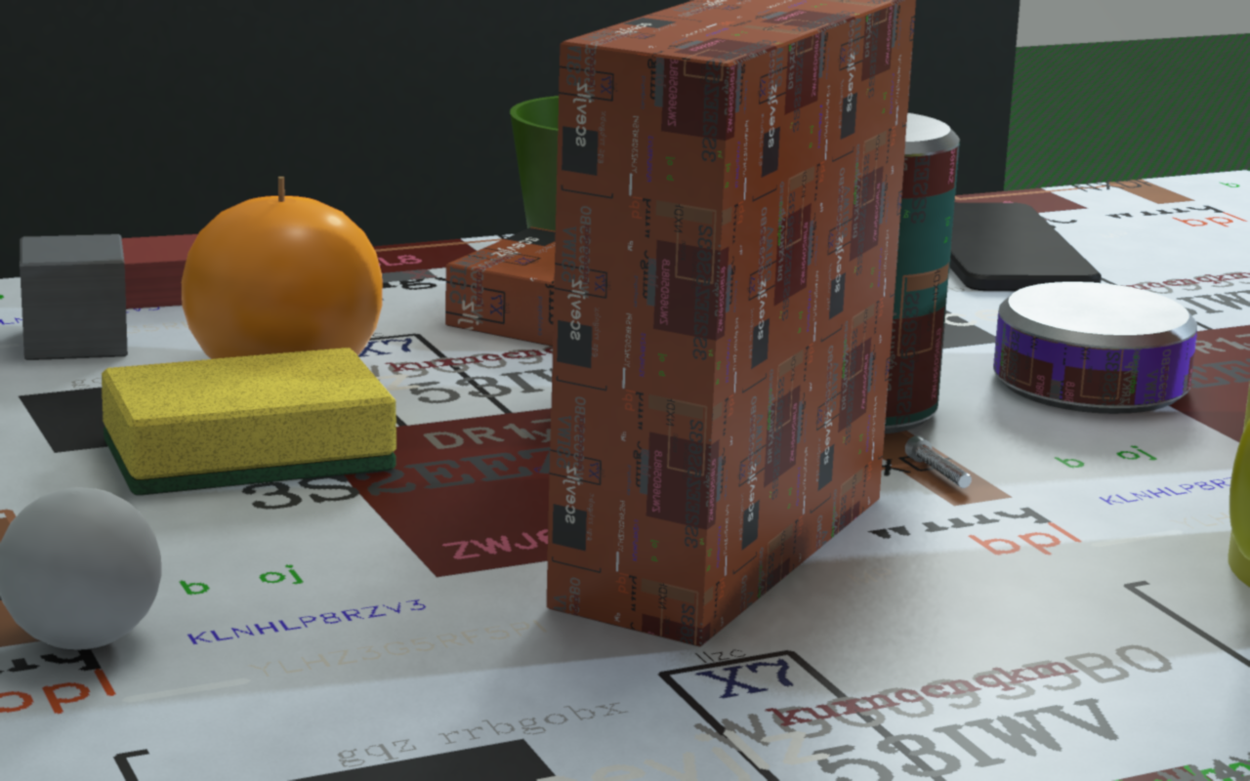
I need the width of the block at column 73, row 297. [cm] Probably around 4.3 cm.
What is the longest measurement of the sponge at column 246, row 420 in cm? My estimate is 11.3 cm.
Depth estimate for the ball, please. [cm] That's 74.4 cm.
